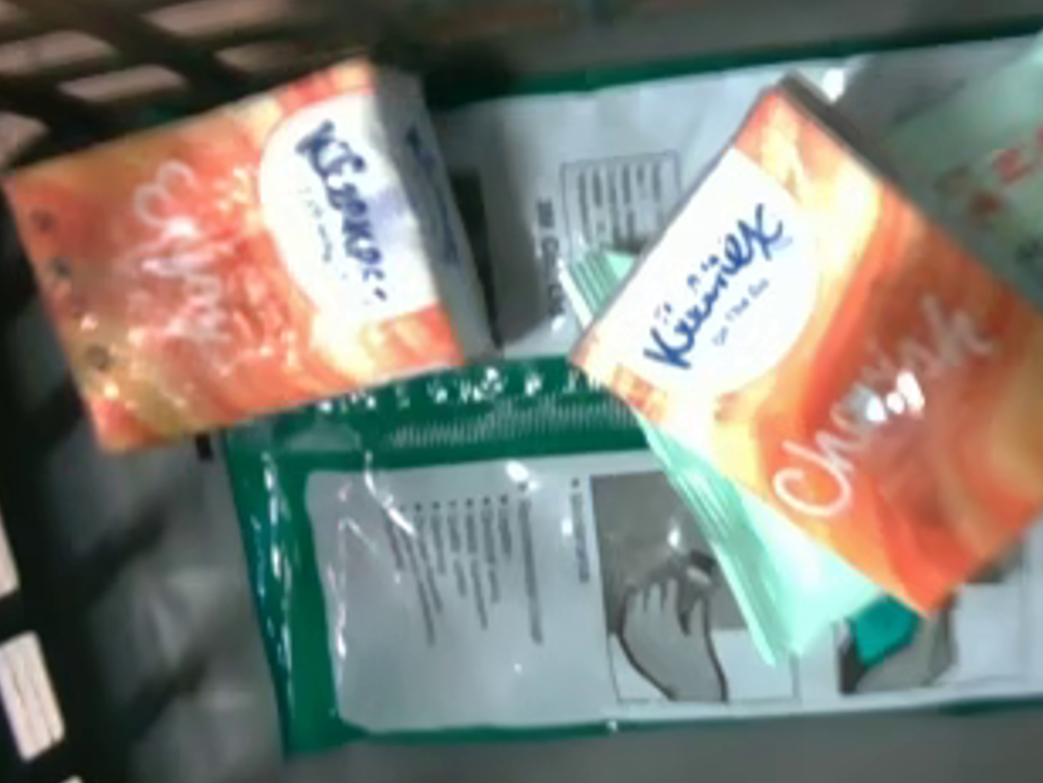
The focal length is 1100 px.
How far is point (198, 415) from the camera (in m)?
0.200
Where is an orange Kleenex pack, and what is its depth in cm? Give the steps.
Position in the image: (814, 340)
Edges: (677, 211), (1030, 517)
Size in pixels = sqrt((1030 - 677)^2 + (517 - 211)^2) = 467 px
Real size ≈ 7.1 cm
Distance from the camera = focal length * real size / size in pixels = 1100 * 7.1 / 467 = 16.7 cm
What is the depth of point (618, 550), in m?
0.227
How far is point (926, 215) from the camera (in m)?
0.154
